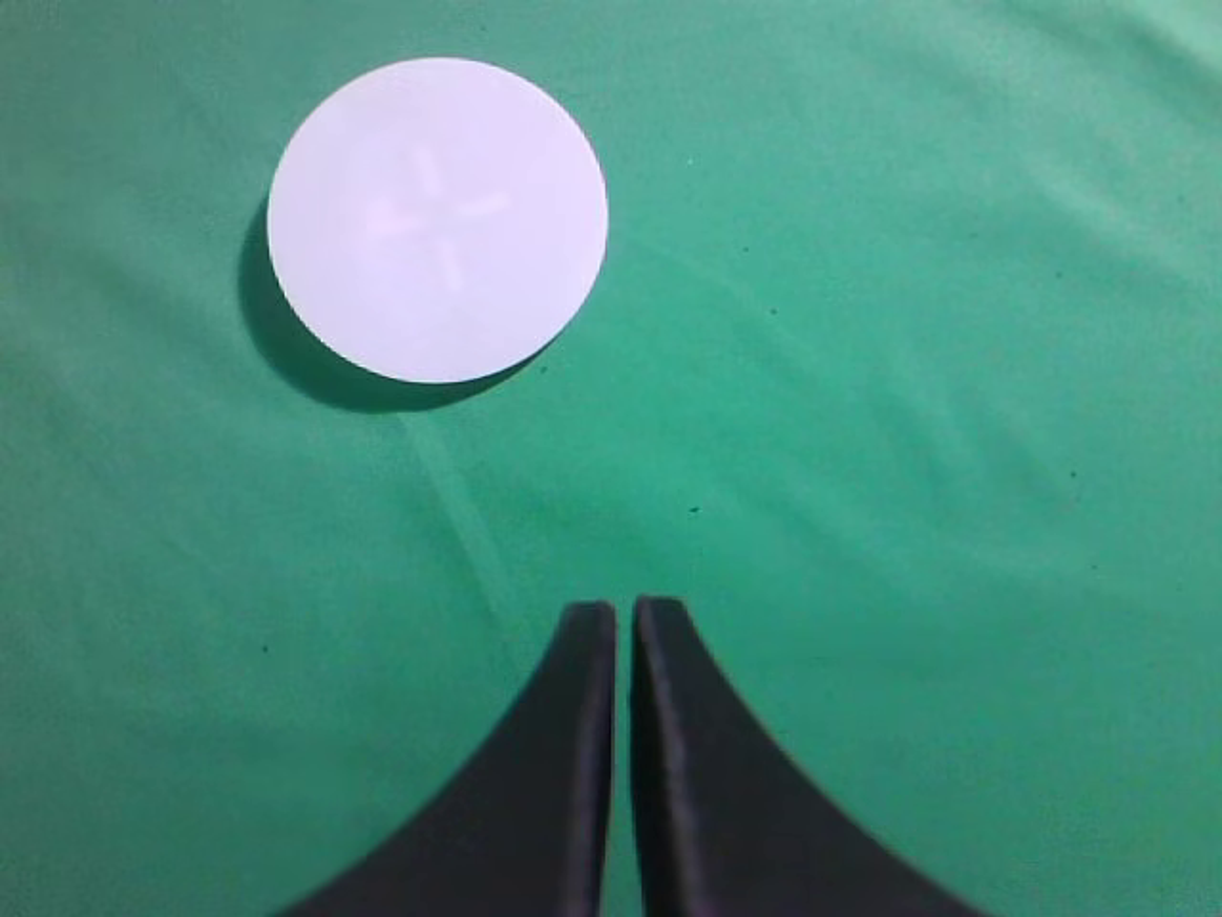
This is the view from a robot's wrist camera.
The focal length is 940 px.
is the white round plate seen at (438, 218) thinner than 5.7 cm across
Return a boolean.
false
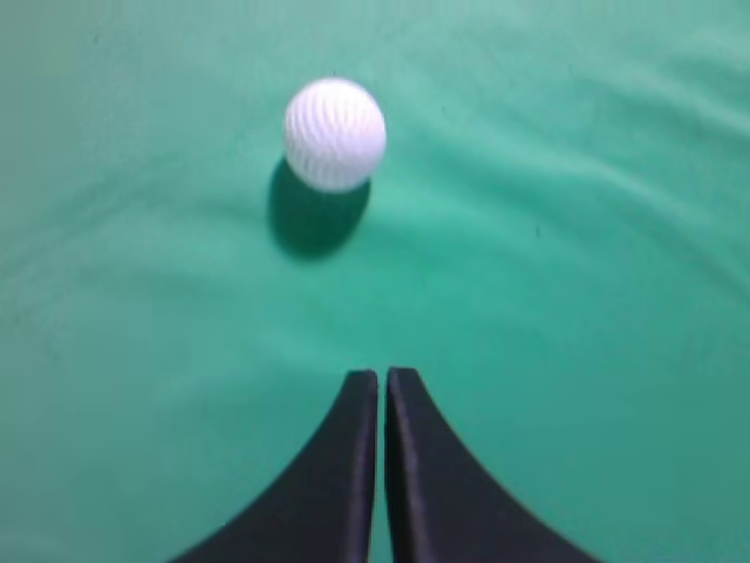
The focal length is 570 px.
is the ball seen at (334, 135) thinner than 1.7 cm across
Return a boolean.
false
